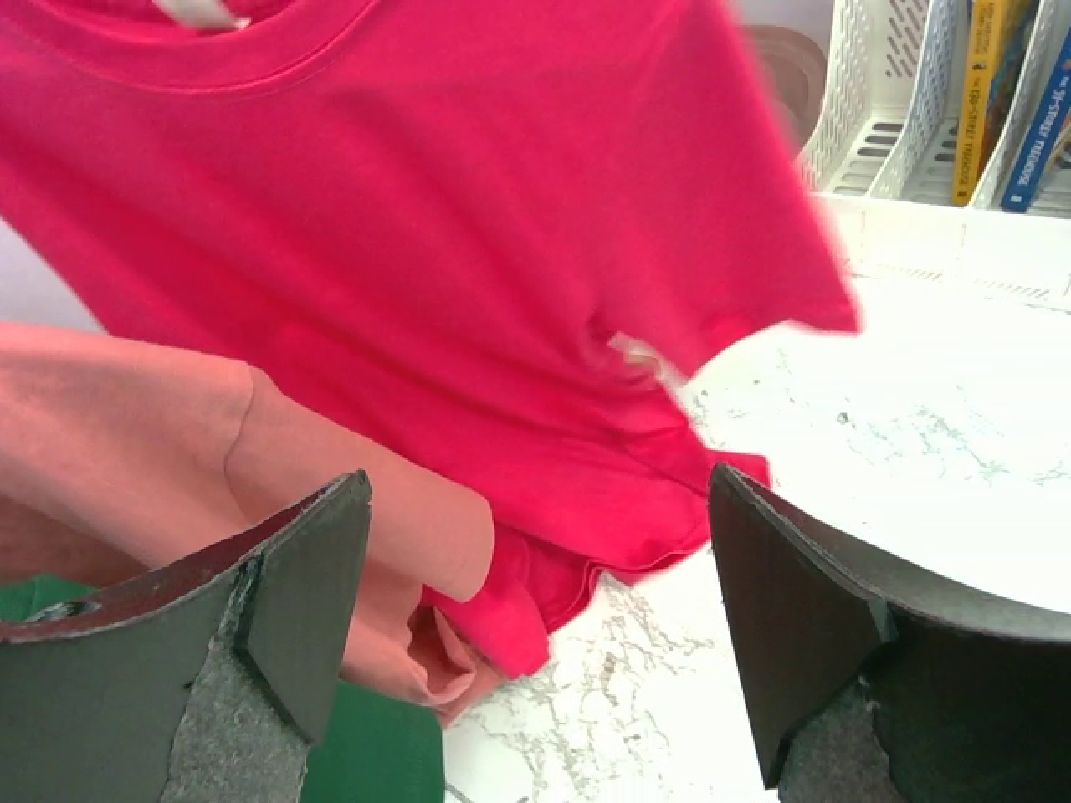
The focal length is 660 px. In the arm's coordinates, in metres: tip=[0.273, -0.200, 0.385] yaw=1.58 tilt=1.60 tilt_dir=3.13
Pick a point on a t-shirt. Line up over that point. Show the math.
T-shirt: pixel (410, 208)
Spot straight below the gripper: (748, 799)
Gap right in the image ≈ -0.087 m
Gap up in the image ≈ 0.223 m
Image right, in the arm's axes = (cos(yaw), sin(yaw)) = (cos(1.58), sin(1.58)) = (-0.009, 1.000)
Image up, in the arm's axes = (-sin(yaw), cos(yaw)) = (-1.000, -0.009)
Move = gap right × image right + gap up × image up = -0.087 × (-0.009, 1.000) + 0.223 × (-1.000, -0.009) = (-0.222, -0.089) m
Goal = tip + move = (0.273, -0.200) + (-0.222, -0.089) = (0.051, -0.289) m
Length of the move = √((-0.222)² + (-0.089)²) = 0.239 m
Lined up before moving (within 0.02 m)? 0.239 ≥ 0.02, so no
